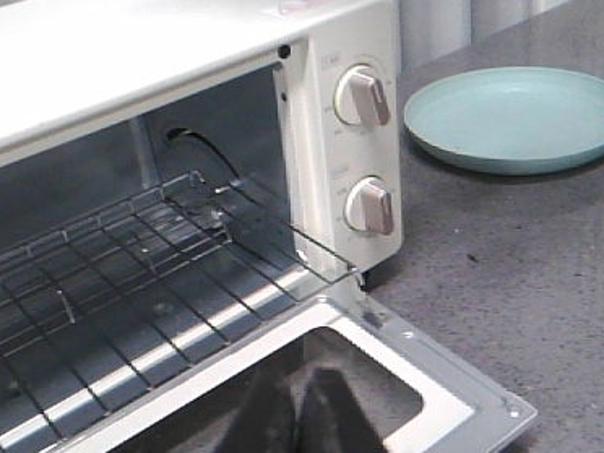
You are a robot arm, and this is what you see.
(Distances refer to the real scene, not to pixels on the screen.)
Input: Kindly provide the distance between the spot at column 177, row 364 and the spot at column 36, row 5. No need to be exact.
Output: 240 mm.
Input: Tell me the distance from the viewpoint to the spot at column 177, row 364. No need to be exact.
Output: 449 mm.
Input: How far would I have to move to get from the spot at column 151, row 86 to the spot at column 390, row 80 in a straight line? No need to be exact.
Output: 160 mm.
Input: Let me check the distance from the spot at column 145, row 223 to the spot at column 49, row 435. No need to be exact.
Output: 196 mm.
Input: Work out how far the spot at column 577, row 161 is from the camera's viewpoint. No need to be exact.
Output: 639 mm.
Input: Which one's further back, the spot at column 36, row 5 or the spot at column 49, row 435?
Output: The spot at column 36, row 5.
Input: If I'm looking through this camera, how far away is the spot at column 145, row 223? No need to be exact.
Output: 575 mm.
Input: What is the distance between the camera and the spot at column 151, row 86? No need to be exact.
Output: 367 mm.
